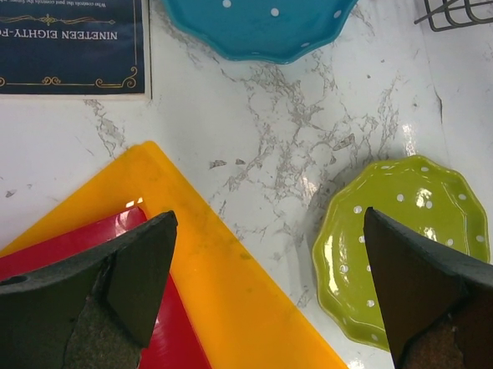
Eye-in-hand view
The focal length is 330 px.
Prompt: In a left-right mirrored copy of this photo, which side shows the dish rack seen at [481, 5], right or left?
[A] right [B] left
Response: B

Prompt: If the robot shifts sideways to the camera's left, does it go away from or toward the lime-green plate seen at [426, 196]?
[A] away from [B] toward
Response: A

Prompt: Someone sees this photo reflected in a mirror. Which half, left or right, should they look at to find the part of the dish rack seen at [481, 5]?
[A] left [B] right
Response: A

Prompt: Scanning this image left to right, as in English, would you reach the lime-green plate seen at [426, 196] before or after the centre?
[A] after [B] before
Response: A

